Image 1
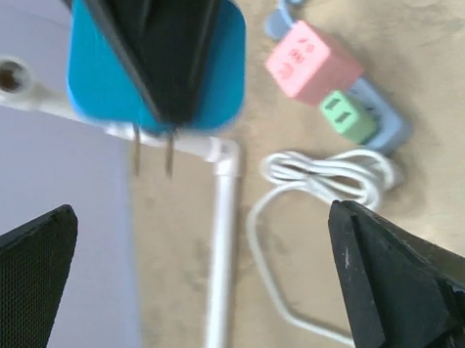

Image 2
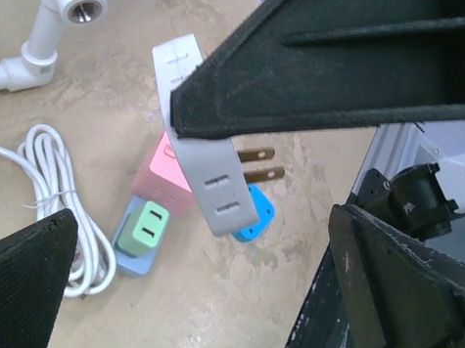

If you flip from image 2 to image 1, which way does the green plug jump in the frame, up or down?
up
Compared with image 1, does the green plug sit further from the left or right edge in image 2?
right
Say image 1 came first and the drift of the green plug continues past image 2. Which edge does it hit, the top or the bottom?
the bottom
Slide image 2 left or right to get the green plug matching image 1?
right
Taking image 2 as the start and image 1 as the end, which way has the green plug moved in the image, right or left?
right
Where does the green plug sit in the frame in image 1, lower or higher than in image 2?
higher
